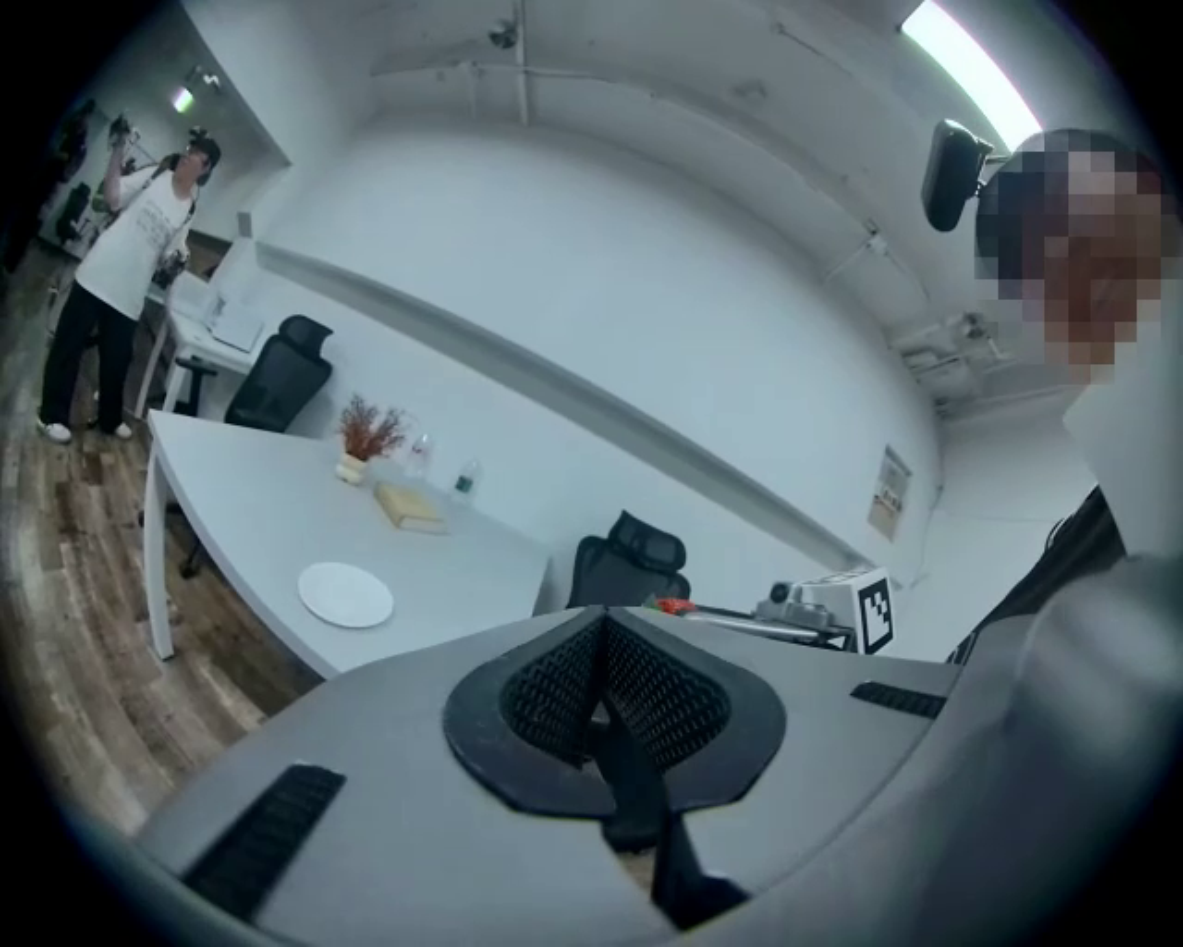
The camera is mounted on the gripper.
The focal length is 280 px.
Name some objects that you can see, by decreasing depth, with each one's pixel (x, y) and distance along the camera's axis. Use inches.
1. clear glass bottle: [411, 428], 46.1 in
2. clear glass bottle: [463, 491], 45.5 in
3. clear glass bottle: [420, 454], 45.1 in
4. black office chair: [636, 561], 41.5 in
5. dried red flower bouquet: [365, 437], 27.3 in
6. yellow book: [405, 507], 27.2 in
7. white vase: [352, 470], 26.9 in

